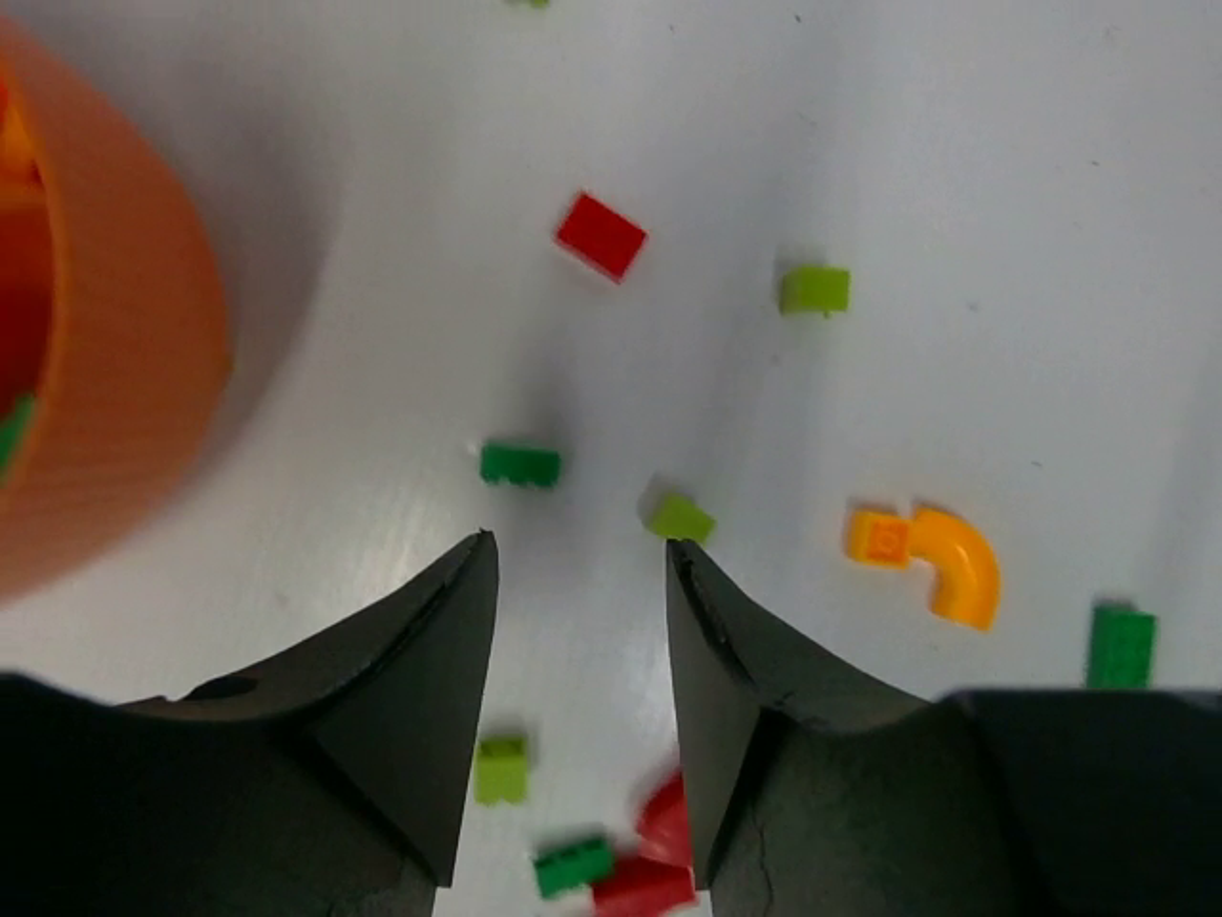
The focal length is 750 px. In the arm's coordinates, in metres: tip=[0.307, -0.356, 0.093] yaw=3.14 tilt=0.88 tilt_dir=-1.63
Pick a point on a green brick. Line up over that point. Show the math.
Green brick: pixel (518, 463)
Spot straight below the gripper: (573, 518)
Error right in the picture ≈ -0.016 m
Error up in the picture ≈ 0.017 m
Picture right, in the arm's axes = (cos(yaw), sin(yaw)) = (cos(3.14), sin(3.14)) = (-1.000, 0.002)
Picture up, in the arm's axes = (-sin(yaw), cos(yaw)) = (-0.002, -1.000)
Move = error right × picture right + error up × picture up = -0.016 × (-1.000, 0.002) + 0.017 × (-0.002, -1.000) = (0.016, -0.017) m
Target = tip + move = (0.307, -0.356) + (0.016, -0.017) = (0.323, -0.373) m
Length of the move = √(0.016² + (-0.017)²) = 0.023 m
Already lined up (within 0.02 m)? 0.023 ≥ 0.02, so no
